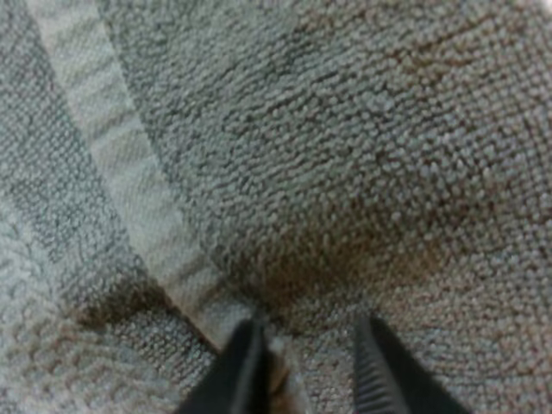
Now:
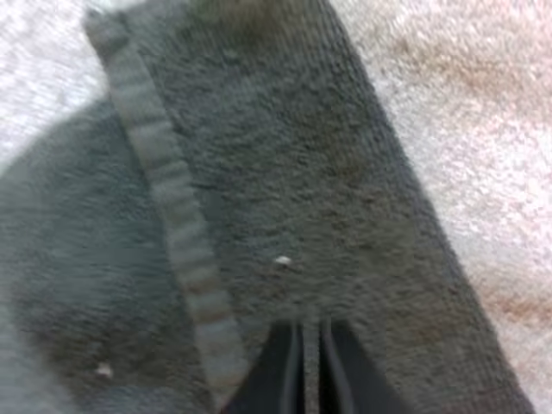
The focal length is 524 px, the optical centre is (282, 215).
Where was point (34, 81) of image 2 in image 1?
out of view
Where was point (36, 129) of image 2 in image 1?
out of view
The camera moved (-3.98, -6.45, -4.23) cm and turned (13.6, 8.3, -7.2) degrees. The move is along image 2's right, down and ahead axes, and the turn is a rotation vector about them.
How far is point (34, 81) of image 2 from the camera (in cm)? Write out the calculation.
In image 1: out of view, so can't triangulate
Estimated depth ≈ 15.6 cm
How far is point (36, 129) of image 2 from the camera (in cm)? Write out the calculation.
In image 1: out of view, so can't triangulate
Estimated depth ≈ 15.8 cm
